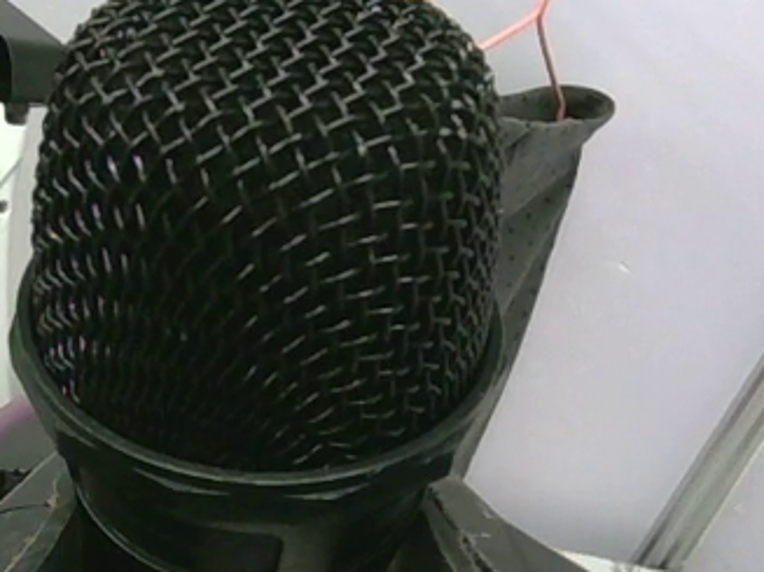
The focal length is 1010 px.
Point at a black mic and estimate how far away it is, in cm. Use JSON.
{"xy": [258, 335], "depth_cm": 9.1}
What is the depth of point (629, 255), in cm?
87.5
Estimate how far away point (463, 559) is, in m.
0.10
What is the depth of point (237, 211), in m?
0.09
